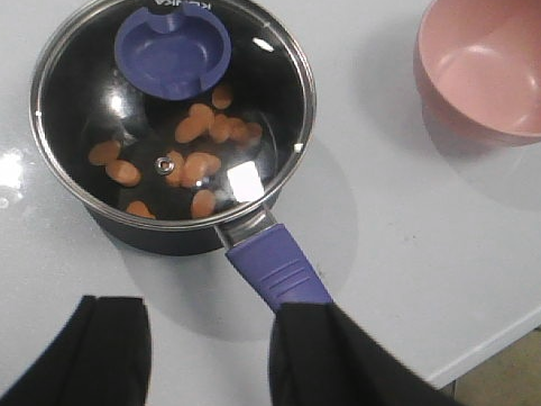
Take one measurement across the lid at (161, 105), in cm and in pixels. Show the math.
Real span ≈ 16.7 cm
Edge pixels: (31, 105), (313, 105)
Span in pixels = 313 − 31 = 282 px
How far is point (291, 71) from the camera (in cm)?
34.4
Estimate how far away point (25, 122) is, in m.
0.421
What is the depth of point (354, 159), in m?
0.419
